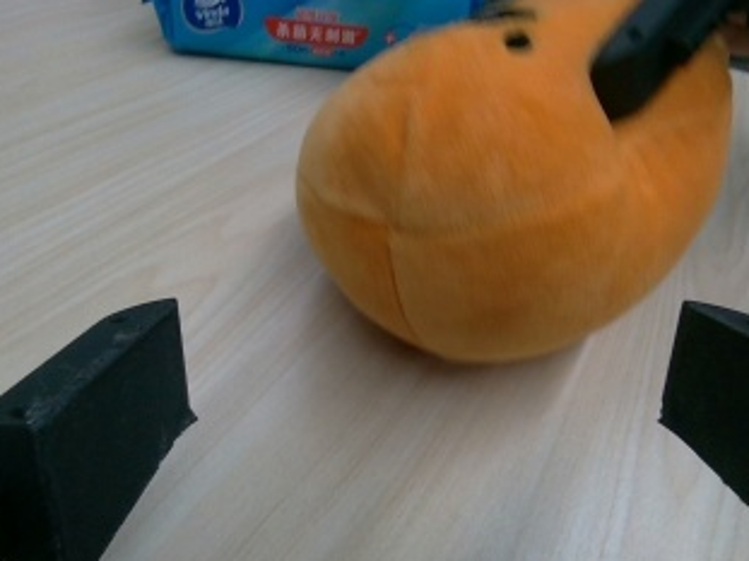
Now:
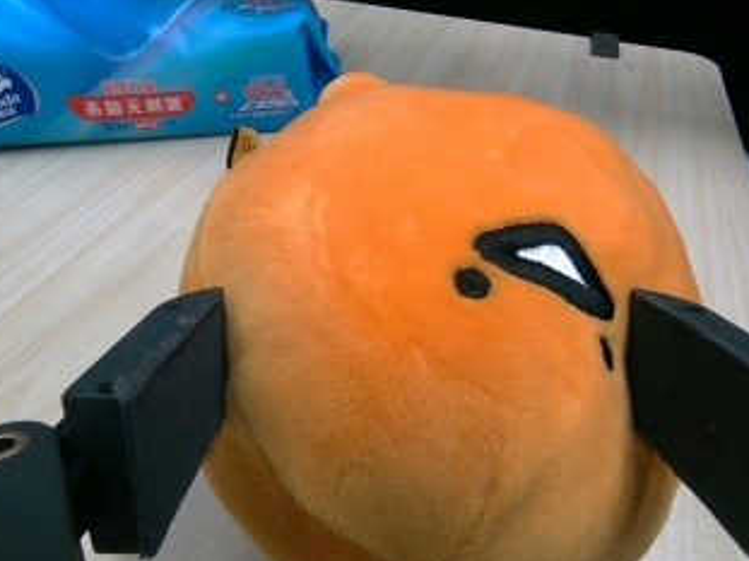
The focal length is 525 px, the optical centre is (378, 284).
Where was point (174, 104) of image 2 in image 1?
[349, 37]
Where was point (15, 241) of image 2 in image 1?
[212, 120]
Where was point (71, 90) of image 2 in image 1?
[270, 10]
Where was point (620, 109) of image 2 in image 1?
[745, 114]
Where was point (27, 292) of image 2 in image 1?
[223, 156]
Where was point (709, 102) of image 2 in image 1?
out of view
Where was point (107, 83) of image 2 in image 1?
[300, 9]
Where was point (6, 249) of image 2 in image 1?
[205, 124]
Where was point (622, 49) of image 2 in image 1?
out of view
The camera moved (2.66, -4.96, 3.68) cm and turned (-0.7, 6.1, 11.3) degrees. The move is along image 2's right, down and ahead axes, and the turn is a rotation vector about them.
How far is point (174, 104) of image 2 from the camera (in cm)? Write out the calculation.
Same point in image 1: (349, 37)
Lens distortion: small
Without the rotation = (349, 37) rotated by (0.7, -6.1, -11.3) degrees = (243, 41)
Shift in x = 243 - 174 = 69 px
Pixels from centre = 243 - 378 = -135 px
Depth = (focal length * move right - pixels from centre * move ahead) / shift = (525 * 2.66 - (-135) * 3.68) / 69 = (1396.5 - (-496.8)) / 69 = 1893.3 / 69 = 27.4 cm
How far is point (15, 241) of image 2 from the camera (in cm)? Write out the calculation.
Same point in image 1: (212, 120)
Lens distortion: small
Without the rotation = (212, 120) rotated by (0.7, -6.1, -11.3) degrees = (116, 149)
Shift in x = 116 - 15 = 101 px
Pixels from centre = 116 - 378 = -262 px
Depth = (focal length * move right - pixels from centre * move ahead) / shift = (525 * 2.66 - (-262) * 3.68) / 101 = (1396.5 - (-964.16)) / 101 = 2360.66 / 101 = 23.4 cm
